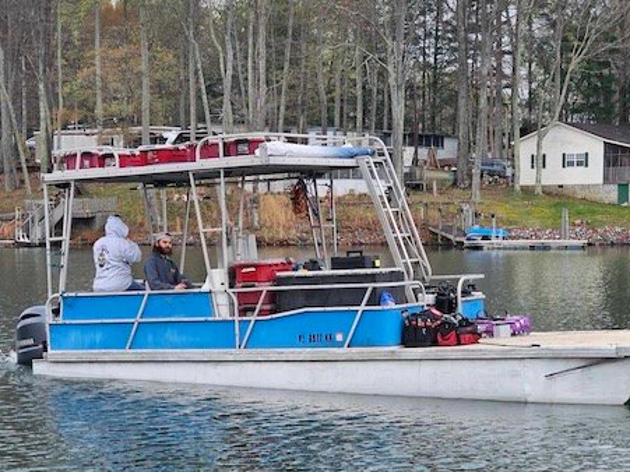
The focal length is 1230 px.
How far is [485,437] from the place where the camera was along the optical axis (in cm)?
1583

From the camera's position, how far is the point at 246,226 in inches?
948

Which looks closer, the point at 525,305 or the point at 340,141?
the point at 340,141

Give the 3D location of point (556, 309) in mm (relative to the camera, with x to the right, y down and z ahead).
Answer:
(6226, 1890, 31483)

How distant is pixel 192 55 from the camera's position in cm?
6792

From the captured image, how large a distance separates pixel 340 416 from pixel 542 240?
43596 millimetres

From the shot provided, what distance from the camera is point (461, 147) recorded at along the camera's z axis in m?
72.5

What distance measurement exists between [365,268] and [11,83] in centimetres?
6078

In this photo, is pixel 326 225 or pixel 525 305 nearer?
pixel 326 225

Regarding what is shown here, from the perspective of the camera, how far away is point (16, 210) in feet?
216

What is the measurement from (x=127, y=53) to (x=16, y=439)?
62268 millimetres

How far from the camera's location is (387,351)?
705 inches

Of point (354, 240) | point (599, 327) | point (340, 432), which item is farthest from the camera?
point (354, 240)

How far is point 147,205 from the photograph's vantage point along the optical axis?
2207 cm

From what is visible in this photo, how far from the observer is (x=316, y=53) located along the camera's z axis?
77.5m

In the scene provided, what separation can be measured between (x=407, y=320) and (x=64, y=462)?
18.2 ft

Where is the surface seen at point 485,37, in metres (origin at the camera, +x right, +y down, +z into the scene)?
(9.74, -11.39, 69.99)

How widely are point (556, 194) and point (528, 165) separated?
4.42 metres

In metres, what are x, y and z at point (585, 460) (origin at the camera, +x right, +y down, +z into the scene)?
(3.29, 2.72, 14.83)

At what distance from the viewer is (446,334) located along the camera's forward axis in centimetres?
1793

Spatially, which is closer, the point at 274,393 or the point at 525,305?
the point at 274,393

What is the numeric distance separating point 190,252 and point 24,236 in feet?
43.1

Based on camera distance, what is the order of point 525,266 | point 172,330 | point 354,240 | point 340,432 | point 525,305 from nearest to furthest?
1. point 340,432
2. point 172,330
3. point 525,305
4. point 525,266
5. point 354,240
